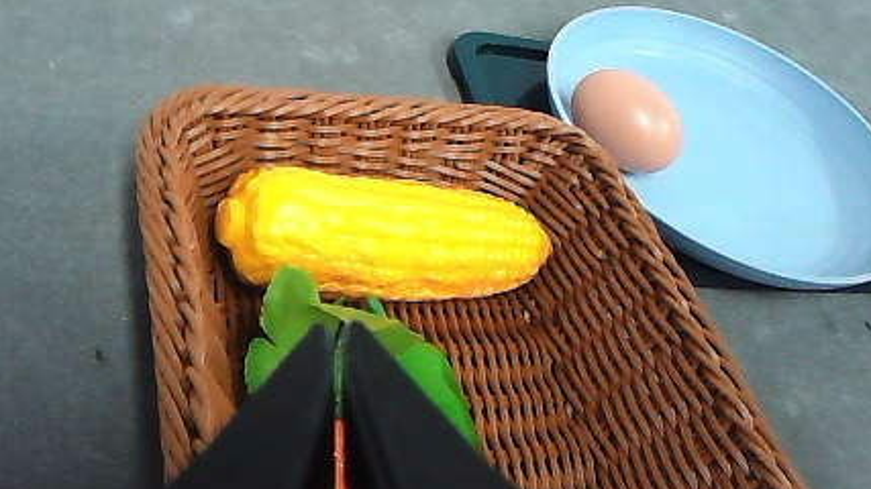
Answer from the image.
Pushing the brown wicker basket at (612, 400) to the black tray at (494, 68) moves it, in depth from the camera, farther
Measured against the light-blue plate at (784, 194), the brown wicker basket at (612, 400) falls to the left in the image.
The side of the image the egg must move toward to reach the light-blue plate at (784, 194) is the right.
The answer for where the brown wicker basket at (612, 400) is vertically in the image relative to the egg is down.
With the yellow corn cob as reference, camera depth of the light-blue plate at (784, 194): farther.
